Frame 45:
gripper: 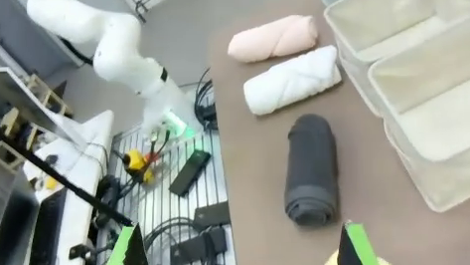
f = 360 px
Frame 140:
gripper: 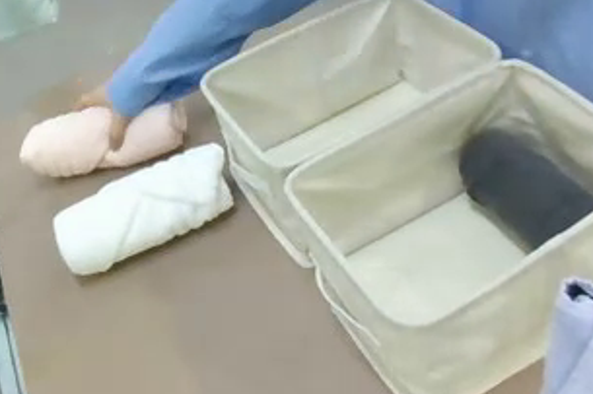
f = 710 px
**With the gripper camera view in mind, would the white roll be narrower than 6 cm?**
no

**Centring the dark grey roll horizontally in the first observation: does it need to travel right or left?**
left

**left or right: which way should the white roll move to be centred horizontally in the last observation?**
right

